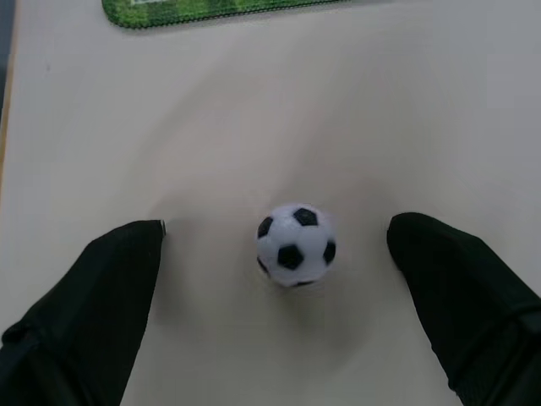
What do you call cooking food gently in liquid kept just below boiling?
Simmering
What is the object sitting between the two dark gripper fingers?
It is a small black and white soccer ball.
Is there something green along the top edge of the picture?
Yes, part of a green item shows at the top edge.
Estimate depth: the spot at pixel (224, 347). (in inches) Round it. Leave out the unit.
4
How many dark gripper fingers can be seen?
Two dark gripper fingers can be seen.
